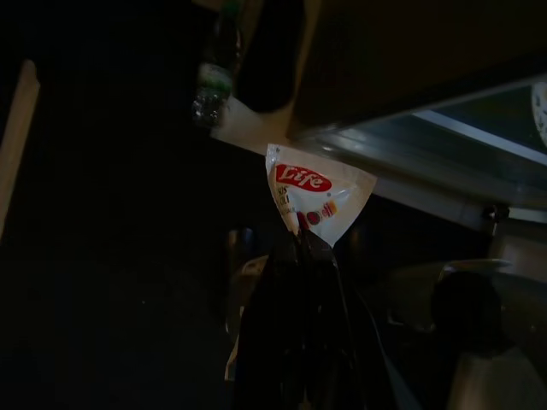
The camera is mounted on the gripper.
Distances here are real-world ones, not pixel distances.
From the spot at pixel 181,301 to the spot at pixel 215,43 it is 419 millimeters.
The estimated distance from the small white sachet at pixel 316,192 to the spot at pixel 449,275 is 346 millimeters.
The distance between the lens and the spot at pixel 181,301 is 577 millimeters.
